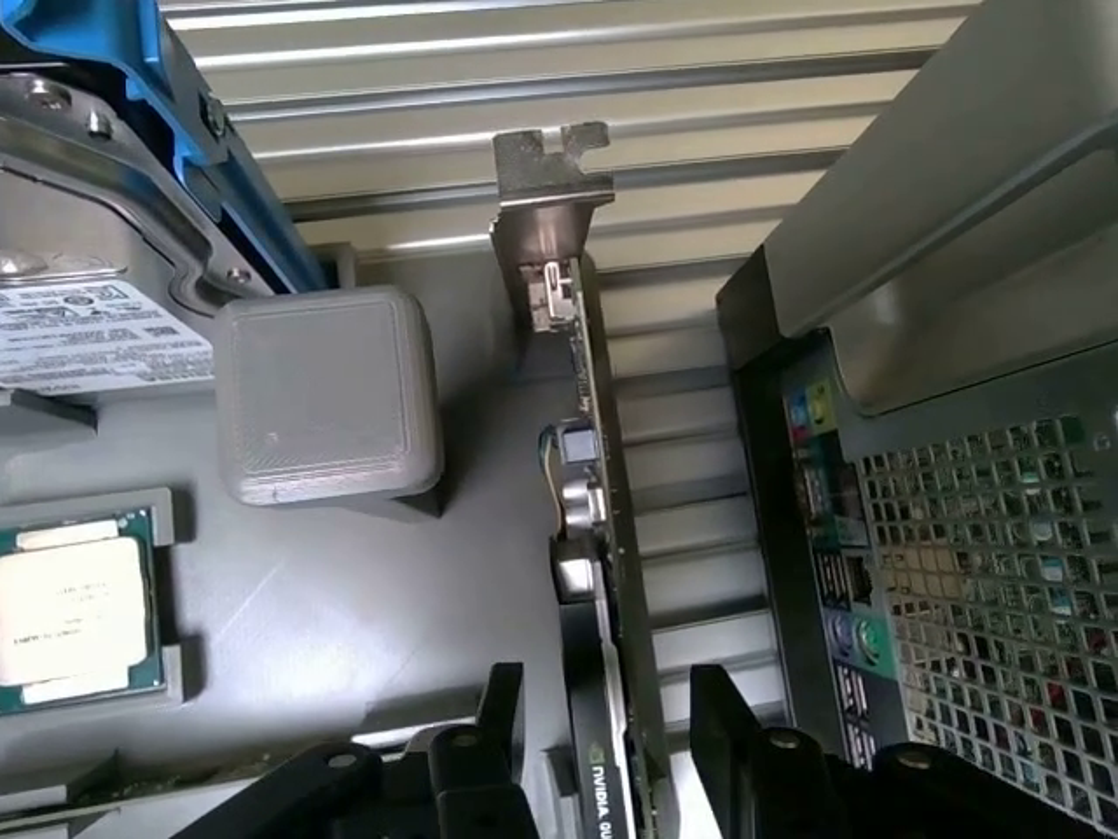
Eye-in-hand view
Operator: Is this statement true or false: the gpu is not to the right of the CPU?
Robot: false
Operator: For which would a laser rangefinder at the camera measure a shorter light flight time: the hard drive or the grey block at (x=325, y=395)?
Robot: the grey block
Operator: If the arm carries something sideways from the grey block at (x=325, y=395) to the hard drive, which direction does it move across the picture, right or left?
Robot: left
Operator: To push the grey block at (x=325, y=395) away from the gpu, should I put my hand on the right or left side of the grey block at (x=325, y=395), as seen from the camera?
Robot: right
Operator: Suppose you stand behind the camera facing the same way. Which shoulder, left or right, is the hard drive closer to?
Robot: left
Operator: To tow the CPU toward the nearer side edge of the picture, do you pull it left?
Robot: yes
